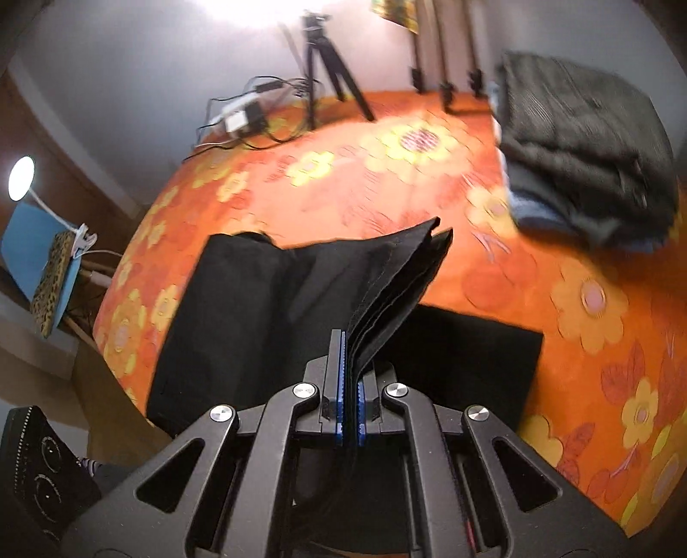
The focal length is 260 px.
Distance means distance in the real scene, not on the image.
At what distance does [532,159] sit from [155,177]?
140.9cm

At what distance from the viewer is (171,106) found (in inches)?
22.53

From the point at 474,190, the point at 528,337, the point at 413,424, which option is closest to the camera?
the point at 413,424

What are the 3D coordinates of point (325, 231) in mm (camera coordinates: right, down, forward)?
(-22, -46, 293)

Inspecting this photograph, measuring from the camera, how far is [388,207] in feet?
0.931

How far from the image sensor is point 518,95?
0.207m

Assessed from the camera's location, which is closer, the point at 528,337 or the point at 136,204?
the point at 528,337

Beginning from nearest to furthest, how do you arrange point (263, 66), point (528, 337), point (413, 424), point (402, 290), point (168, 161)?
point (413, 424), point (402, 290), point (528, 337), point (263, 66), point (168, 161)

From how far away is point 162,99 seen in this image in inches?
21.58

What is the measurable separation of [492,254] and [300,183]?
0.845 feet

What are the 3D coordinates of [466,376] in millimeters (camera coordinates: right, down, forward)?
(79, 68, 151)

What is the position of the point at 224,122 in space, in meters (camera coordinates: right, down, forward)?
(-0.276, -0.344, 0.497)

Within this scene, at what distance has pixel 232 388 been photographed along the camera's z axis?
0.698 feet

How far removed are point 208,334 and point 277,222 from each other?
0.523 feet

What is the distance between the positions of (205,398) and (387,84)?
57.0 centimetres

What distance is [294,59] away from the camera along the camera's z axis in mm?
397

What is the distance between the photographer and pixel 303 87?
0.393 meters

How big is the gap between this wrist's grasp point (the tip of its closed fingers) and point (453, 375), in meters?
0.082

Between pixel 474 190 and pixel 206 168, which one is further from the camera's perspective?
pixel 206 168

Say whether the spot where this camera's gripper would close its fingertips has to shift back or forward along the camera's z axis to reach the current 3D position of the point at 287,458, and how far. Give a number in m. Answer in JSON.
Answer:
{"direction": "back", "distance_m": 0.078}

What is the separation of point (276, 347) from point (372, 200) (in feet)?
0.619

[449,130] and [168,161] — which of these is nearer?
[449,130]

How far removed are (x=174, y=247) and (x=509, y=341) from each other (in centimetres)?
47.6

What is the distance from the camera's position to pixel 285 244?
11.84 inches

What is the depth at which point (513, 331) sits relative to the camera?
154mm

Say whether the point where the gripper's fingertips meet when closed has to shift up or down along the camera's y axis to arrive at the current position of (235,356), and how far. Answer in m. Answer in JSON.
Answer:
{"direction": "down", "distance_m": 0.042}

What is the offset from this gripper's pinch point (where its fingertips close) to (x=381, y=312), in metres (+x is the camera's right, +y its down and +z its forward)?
(0.014, -0.019, -0.018)
